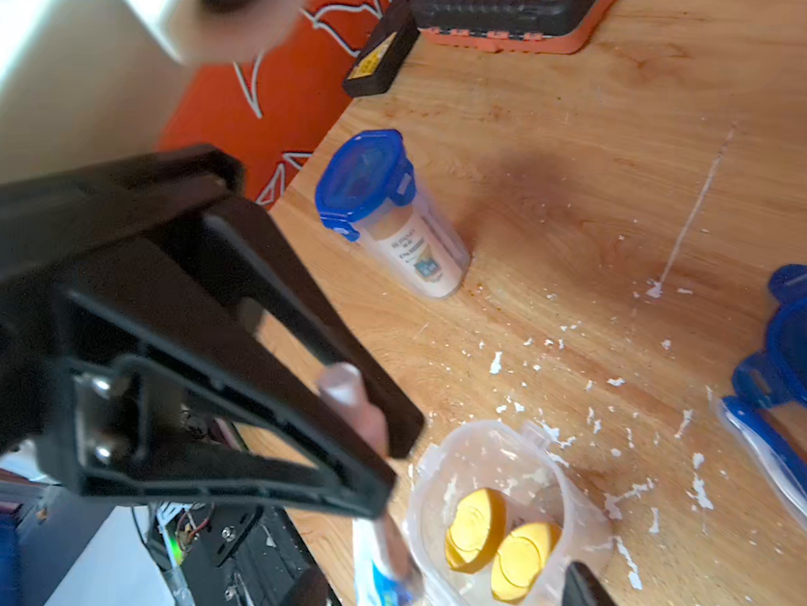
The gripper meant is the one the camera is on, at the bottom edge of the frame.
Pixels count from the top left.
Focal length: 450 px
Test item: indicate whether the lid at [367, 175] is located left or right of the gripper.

left

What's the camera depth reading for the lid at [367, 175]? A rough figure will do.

35cm

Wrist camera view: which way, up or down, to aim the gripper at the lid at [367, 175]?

up

